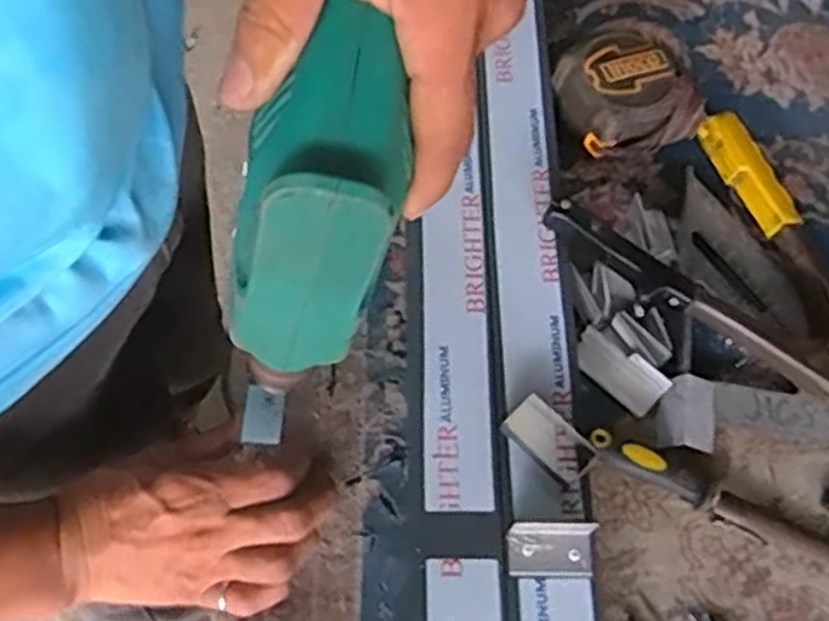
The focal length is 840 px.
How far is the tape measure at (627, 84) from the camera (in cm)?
57.9
